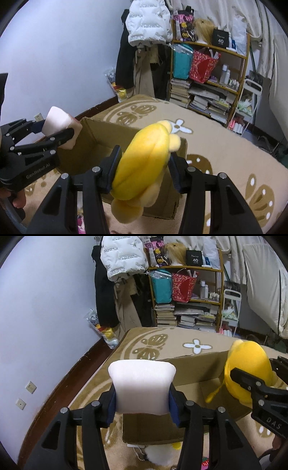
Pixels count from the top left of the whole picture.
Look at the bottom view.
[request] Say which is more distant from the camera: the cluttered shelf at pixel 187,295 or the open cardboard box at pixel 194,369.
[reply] The farther one is the cluttered shelf.
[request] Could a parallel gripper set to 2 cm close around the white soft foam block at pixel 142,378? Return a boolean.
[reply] false
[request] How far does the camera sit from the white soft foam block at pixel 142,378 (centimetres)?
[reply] 10.0 cm.
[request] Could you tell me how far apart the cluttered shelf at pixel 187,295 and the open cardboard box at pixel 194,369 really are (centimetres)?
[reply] About 82.6 cm apart.
